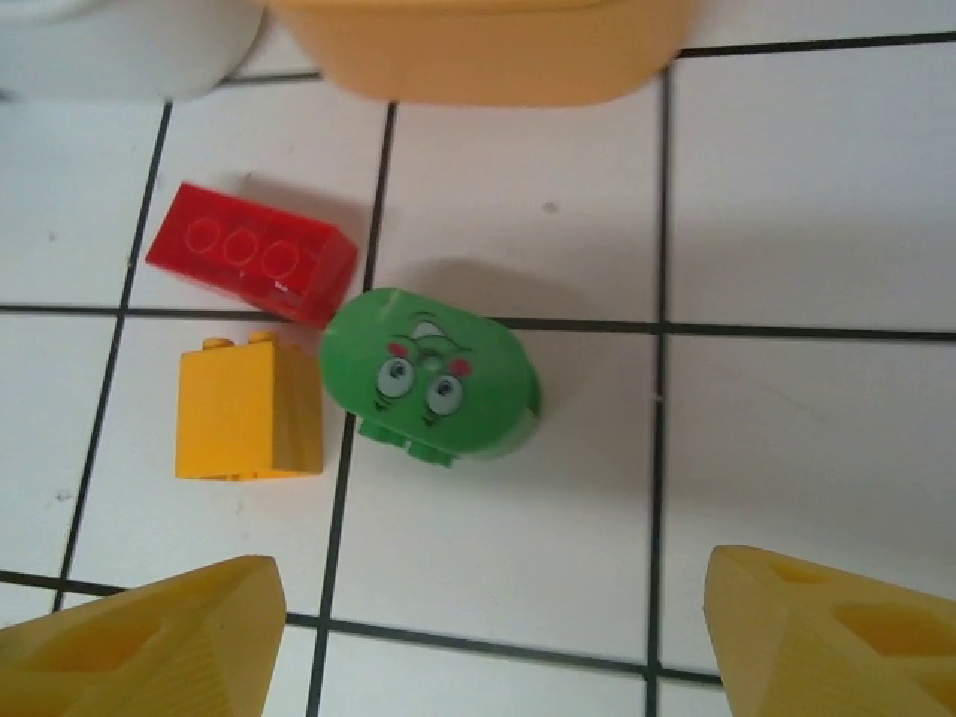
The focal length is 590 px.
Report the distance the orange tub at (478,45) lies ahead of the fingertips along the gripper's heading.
About 4.9 inches.
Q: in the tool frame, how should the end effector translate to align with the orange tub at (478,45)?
Left by 0.1 inches / up by 3.1 inches.
